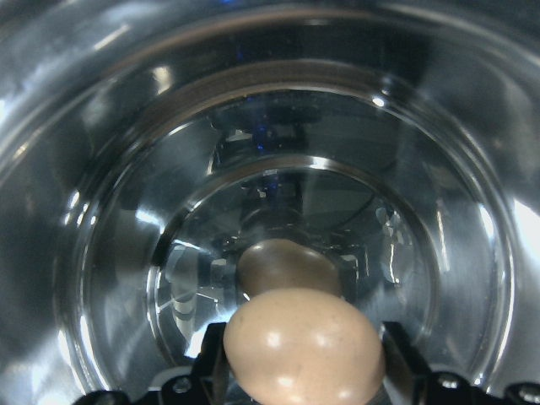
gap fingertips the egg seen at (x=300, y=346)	4.3cm
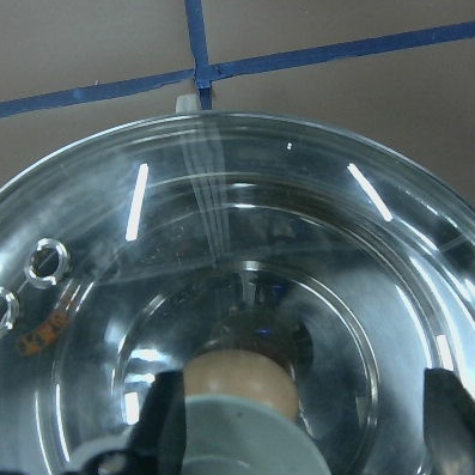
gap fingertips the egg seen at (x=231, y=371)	8.6cm
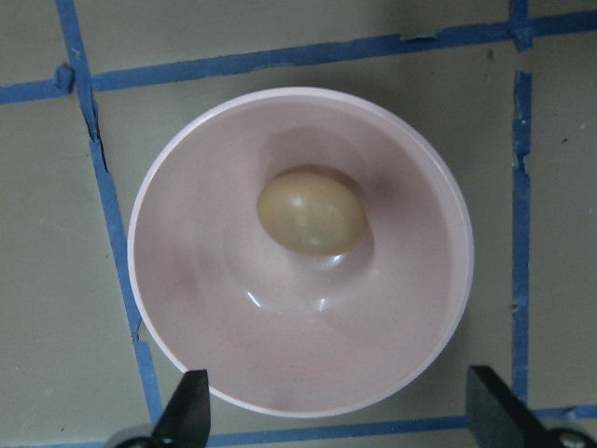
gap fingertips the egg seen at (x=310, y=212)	7.9cm
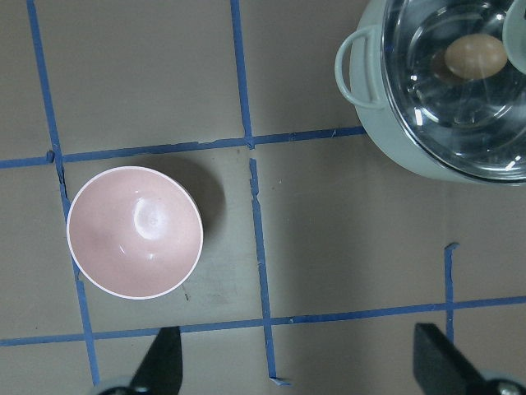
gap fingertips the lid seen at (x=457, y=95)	35.3cm
